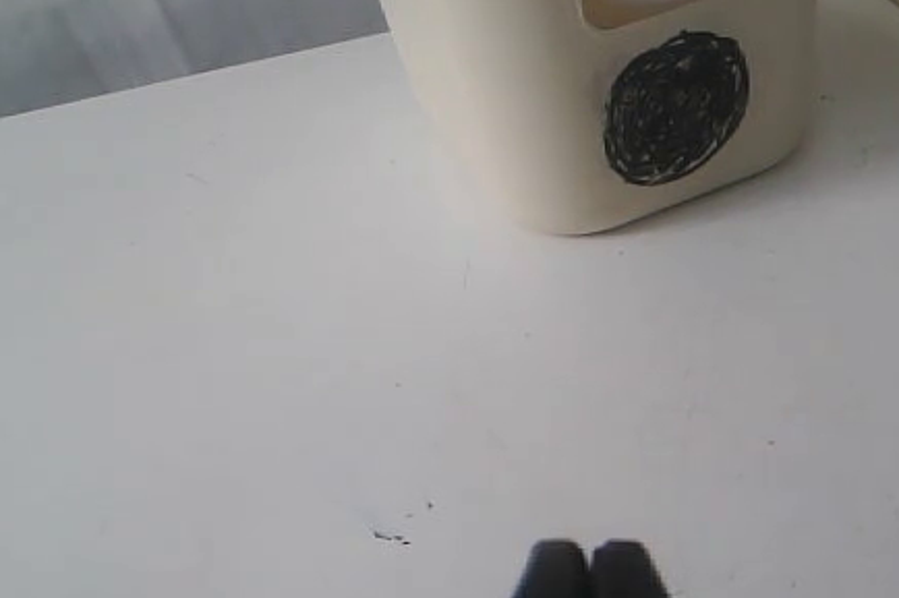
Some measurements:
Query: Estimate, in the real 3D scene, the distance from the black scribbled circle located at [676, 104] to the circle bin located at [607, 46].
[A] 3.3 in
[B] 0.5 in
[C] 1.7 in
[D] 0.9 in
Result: C
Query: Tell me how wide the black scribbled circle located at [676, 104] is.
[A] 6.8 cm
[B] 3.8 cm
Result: A
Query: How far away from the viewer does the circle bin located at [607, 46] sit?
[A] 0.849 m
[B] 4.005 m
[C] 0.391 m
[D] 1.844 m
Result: C
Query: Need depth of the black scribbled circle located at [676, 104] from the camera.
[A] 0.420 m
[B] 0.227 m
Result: A
